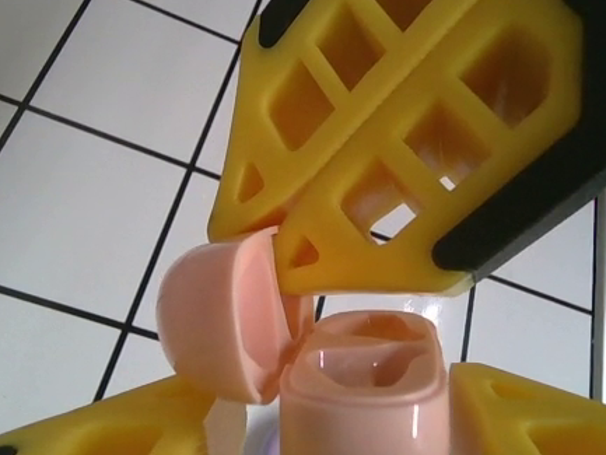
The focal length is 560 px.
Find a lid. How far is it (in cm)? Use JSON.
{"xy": [231, 333], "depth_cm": 6.6}
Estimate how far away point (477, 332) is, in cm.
36.2
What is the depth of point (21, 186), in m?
0.300
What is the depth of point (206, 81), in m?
0.362
